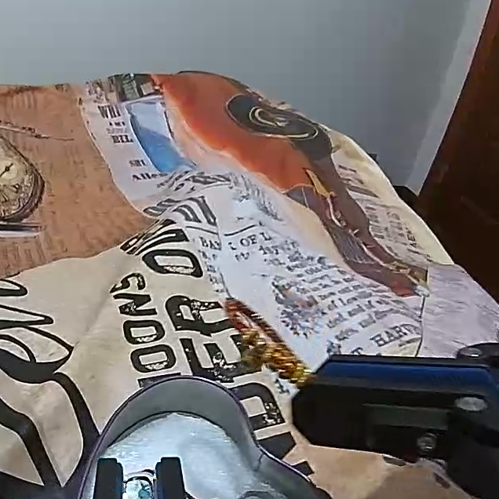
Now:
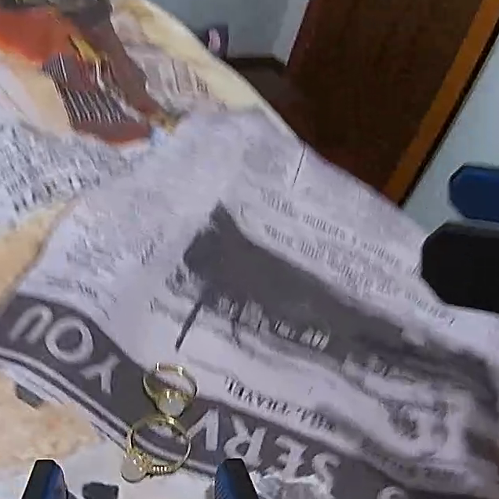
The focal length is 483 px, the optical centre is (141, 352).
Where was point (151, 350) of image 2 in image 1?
hidden
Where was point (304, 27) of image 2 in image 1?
[437, 161]
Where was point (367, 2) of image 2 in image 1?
[497, 142]
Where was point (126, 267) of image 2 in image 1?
hidden
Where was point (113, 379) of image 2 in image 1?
hidden
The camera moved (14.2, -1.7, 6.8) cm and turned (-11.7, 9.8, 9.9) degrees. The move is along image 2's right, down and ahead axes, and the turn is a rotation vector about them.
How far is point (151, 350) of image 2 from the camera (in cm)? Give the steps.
Same point in image 1: hidden, so can't triangulate
Estimated depth ≈ 17.1 cm
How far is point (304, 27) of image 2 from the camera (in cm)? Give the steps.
Same point in image 1: (437, 161)
Lens distortion: too large to triangulate
Estimated depth ≈ 165.4 cm
